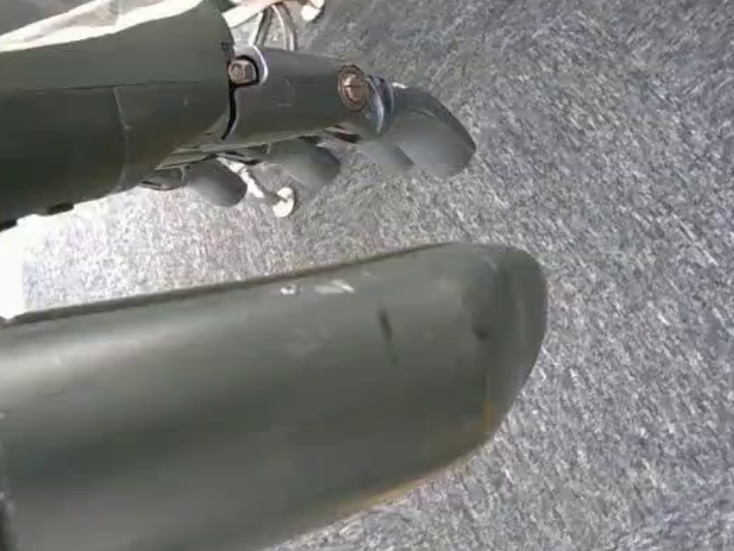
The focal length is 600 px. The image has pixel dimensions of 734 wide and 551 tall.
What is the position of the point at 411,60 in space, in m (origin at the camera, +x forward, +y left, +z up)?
(0.776, -0.054, 0.271)

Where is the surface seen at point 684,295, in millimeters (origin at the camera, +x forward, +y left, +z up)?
(532, -268, -18)

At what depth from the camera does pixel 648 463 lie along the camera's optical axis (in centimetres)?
52.5

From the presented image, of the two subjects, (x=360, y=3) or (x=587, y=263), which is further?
(x=360, y=3)

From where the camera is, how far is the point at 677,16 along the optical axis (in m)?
0.577

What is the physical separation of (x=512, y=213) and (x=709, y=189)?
179 mm

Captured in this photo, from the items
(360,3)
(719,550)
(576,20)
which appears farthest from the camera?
(360,3)

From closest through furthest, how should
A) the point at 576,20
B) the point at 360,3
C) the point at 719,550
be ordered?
the point at 719,550 < the point at 576,20 < the point at 360,3

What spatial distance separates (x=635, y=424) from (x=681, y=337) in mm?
84

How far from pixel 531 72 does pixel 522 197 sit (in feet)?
0.452

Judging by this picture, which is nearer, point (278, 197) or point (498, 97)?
point (498, 97)

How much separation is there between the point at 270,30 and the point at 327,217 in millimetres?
301

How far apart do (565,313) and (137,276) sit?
0.837m

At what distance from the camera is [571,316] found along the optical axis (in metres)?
0.590

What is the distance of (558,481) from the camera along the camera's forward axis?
568mm

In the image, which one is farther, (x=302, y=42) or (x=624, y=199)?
(x=302, y=42)

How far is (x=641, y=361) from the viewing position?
0.543 m

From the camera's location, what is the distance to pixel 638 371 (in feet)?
1.781

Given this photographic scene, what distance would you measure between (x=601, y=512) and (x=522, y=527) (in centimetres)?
7.9

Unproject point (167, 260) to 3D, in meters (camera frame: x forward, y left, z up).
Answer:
(1.079, 0.370, 0.027)

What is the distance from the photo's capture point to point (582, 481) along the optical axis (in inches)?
21.83

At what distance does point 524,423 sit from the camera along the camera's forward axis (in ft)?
1.966

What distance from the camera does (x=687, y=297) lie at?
0.529m
